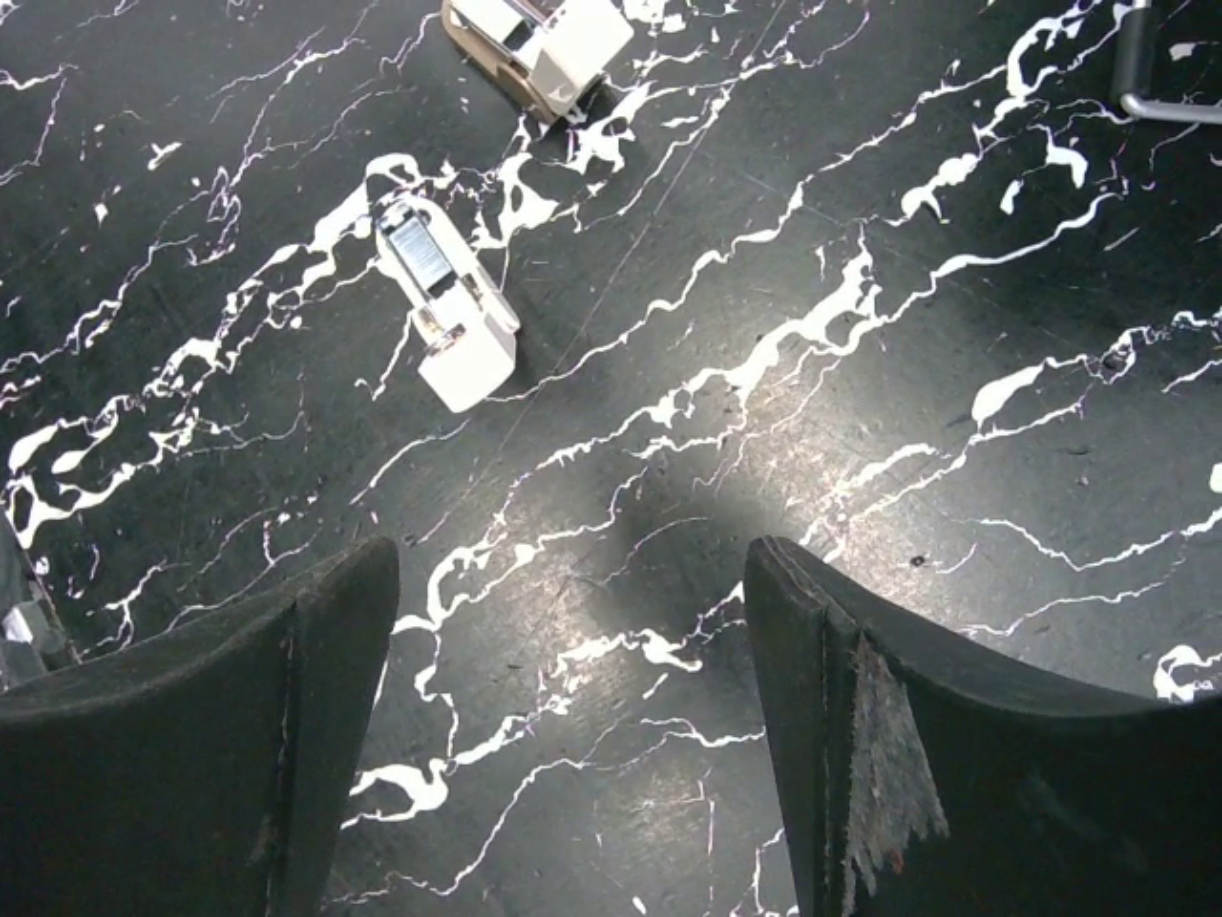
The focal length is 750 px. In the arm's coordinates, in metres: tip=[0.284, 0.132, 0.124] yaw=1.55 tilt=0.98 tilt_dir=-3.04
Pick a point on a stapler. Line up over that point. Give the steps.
Stapler: at (442, 306)
Going straight down, the gripper lands at: (636, 542)
Gap right in the image ≈ -0.062 m
Gap up in the image ≈ 0.079 m
Image right, in the arm's axes = (cos(yaw), sin(yaw)) = (cos(1.55), sin(1.55)) = (0.021, 1.000)
Image up, in the arm's axes = (-sin(yaw), cos(yaw)) = (-1.000, 0.021)
Move = gap right · image right + gap up · image up = -0.062 · (0.021, 1.000) + 0.079 · (-1.000, 0.021) = (-0.080, -0.060) m
Target = tip + move = (0.284, 0.132) + (-0.080, -0.060) = (0.204, 0.072) m
Distance to move = √((-0.080)² + (-0.060)²) = 0.100 m
Lined up already (within 0.02 m)? 0.100 ≥ 0.02, so no
